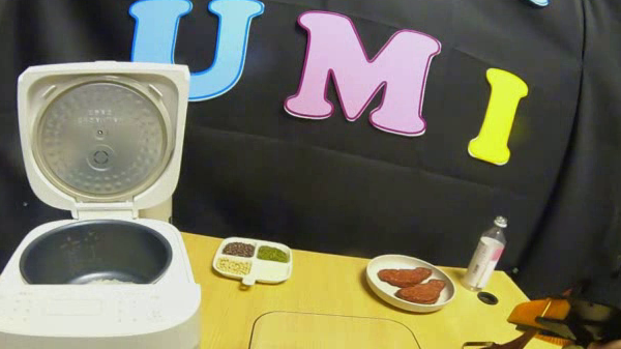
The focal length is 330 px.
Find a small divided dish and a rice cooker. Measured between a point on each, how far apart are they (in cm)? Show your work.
Small divided dish: pixel (250, 261), depth: about 67.2 cm
Rice cooker: pixel (86, 321), depth: about 22.2 cm
Offset in the image plane: about 11.6 cm
Depth offset = 67.2 - 22.2 = 45.0 cm
Straight-line distance = sqrt(offset in the image plane^2 + depth offset^2) = sqrt(11.6^2 + 45.0^2) = 46.5 cm
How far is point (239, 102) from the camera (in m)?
0.716
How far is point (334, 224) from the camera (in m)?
0.812
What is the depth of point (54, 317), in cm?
21.7
